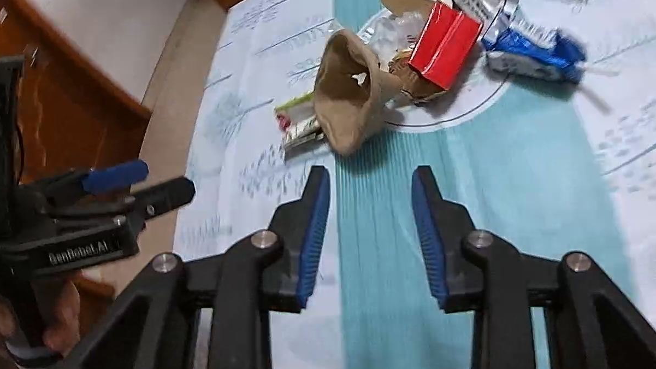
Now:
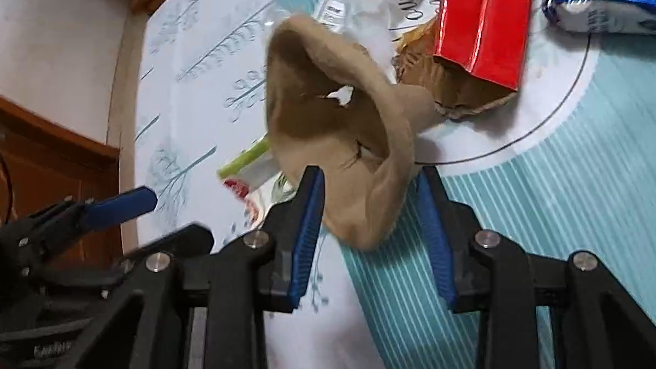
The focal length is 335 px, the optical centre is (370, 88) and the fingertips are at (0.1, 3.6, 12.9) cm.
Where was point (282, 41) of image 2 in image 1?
[336, 40]
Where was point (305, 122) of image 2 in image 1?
[336, 89]
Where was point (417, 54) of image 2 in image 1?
[404, 64]
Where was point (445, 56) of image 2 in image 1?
[412, 64]
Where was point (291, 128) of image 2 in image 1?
[327, 90]
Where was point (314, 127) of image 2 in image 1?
[340, 93]
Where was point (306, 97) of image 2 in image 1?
[341, 73]
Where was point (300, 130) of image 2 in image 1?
[332, 92]
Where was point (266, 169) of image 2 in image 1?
[305, 112]
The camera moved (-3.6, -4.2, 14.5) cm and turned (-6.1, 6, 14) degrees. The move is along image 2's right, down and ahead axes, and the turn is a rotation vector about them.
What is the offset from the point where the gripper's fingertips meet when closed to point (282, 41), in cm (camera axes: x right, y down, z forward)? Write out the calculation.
Same point in image 1: (336, 40)
Lens distortion: small
Corrected for the turn = (336, 40) rotated by (6.1, -6, -14) degrees = (284, 16)
Parallax in y = 16 - 41 = -25 px
Pixels from centre = 16 - 88 = -72 px
Depth = (focal length * move down - pixels from centre * move ahead) / parallax = (335 * (-4.2) - (-72) * 14.5) / (-25) = (-1407 - (-1044)) / (-25) = -363 / (-25) = 14.5 cm
Right of the camera = (x - centre x) * depth / focal length = (282 - 370) * 14.5 / 335 = -3.8 cm
Down from the camera = (y - centre y) * depth / focal length = (41 - 88) * 14.5 / 335 = -2.0 cm
Offset = (right, down, depth) - fingertips = (-3.8, -2.0, 14.5) - (0.1, 3.6, 12.9) = (-3.9, -5.6, 1.6) cm
Between the fingers? no
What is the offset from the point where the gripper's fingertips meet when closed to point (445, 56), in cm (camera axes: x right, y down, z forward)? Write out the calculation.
Same point in image 1: (412, 64)
Lens distortion: small
Corrected for the turn = (412, 64) rotated by (6.1, -6, -14) degrees = (366, 23)
Parallax in x = 366 - 445 = -79 px
Pixels from centre = 366 - 370 = -4 px
Depth = (focal length * move right - pixels from centre * move ahead) / parallax = (335 * (-3.6) - (-4) * 14.5) / (-79) = (-1206 - (-58)) / (-79) = -1148 / (-79) = 14.5 cm
Right of the camera = (x - centre x) * depth / focal length = (445 - 370) * 14.5 / 335 = 3.2 cm
Down from the camera = (y - centre y) * depth / focal length = (56 - 88) * 14.5 / 335 = -1.4 cm
Offset = (right, down, depth) - fingertips = (3.2, -1.4, 14.5) - (0.1, 3.6, 12.9) = (3.1, -5.0, 1.6) cm
Between the fingers? no
